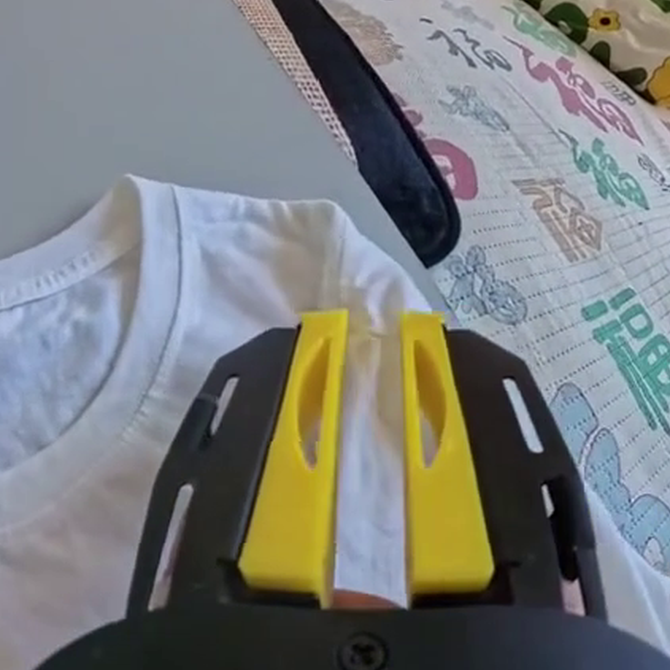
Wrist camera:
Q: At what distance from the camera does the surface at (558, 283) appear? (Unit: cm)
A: 32.1 cm.
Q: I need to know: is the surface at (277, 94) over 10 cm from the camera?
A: Yes.
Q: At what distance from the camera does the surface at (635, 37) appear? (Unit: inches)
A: 25.7 in.
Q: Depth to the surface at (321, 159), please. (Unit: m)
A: 0.296 m.
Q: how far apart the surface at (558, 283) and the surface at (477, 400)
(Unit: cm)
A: 27.8 cm.
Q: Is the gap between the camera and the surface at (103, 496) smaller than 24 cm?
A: Yes.
